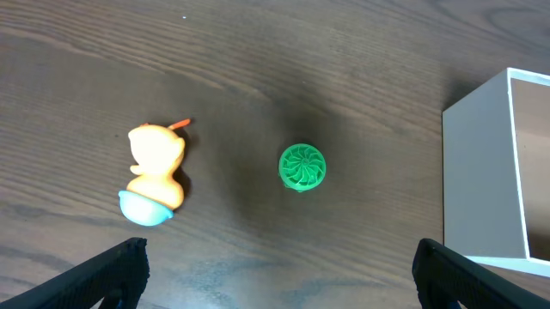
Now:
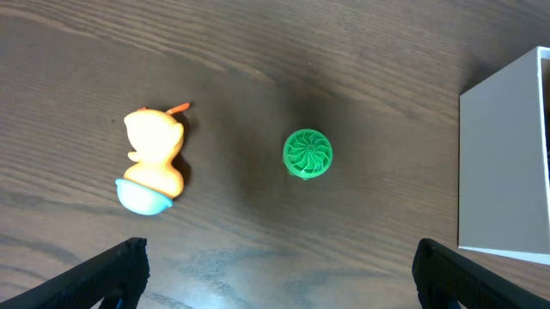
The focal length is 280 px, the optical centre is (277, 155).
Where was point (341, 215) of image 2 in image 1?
[335, 226]
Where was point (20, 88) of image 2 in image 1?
[28, 105]
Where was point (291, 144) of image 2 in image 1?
[287, 158]
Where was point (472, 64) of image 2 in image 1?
[455, 84]
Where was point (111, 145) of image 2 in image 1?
[114, 159]
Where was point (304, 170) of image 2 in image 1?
[299, 182]
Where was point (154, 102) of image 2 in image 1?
[156, 118]
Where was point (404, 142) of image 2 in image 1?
[394, 157]
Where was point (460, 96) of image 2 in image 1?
[442, 112]
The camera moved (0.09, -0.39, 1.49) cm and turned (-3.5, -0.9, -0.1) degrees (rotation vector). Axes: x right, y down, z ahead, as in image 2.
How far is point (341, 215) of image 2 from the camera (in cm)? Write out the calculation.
Same point in image 1: (335, 226)
Lens distortion: small
Corrected for the turn = (335, 226) rotated by (3.5, 0.9, 0.1) degrees = (339, 208)
Disparity in y = 208 - 215 = -7 px, too small to triangulate
Depth by eye ~ 30.0 cm
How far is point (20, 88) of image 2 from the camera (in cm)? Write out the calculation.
Same point in image 1: (28, 105)
Lens distortion: small
Corrected for the turn = (28, 105) rotated by (3.5, 0.9, 0.1) degrees = (33, 88)
Disparity in x = 33 - 20 = 13 px
Pixels from centre = 33 - 277 = -244 px
Depth = (focal length * move right - pixels from centre * move ahead) / disparity = (280 * 0.09 - (-244) * 1.49) / 13 = (25.2 - (-363.56)) / 13 = 388.76 / 13 = 29.9 cm
